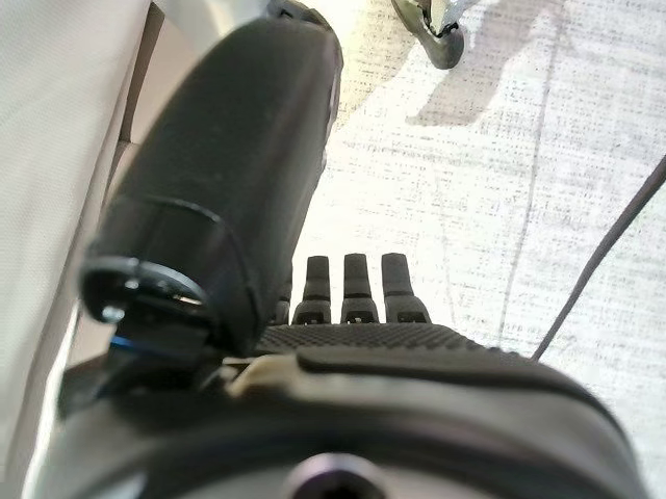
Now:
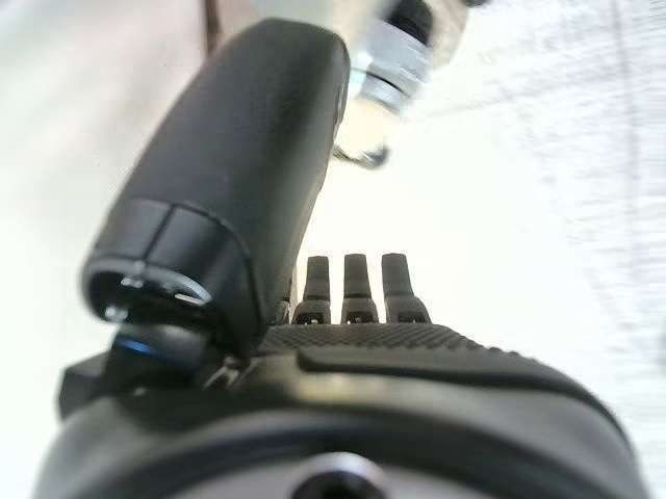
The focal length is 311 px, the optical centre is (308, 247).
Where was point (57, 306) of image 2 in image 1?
out of view
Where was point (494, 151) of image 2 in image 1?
[416, 198]
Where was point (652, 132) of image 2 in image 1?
[543, 230]
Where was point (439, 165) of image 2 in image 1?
[367, 193]
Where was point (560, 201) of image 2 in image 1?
[452, 261]
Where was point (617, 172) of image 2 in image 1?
[505, 252]
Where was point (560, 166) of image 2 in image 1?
[462, 231]
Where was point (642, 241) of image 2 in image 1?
[505, 318]
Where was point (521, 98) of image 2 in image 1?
[452, 161]
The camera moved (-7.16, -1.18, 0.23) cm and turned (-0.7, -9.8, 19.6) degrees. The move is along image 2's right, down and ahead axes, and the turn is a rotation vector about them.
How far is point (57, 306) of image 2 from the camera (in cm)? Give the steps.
Same point in image 1: out of view, so can't triangulate
Estimated depth ≈ 31.7 cm
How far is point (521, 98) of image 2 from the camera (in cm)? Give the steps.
Same point in image 1: (452, 161)
Lens distortion: small
Without the rotation = (452, 161) rotated by (0.7, 9.8, -19.6) degrees = (479, 92)
Disparity in x = 479 - 521 = -42 px
Pixels from centre = 479 - 308 = 171 px
Depth = (focal length · move right - pixels from centre · move ahead) / disparity = (311 · (-7.16) - 171 · 0.23) / (-42) = (-2226.76 - 39.33) / (-42) = -2266.09 / (-42) = 54.0 cm
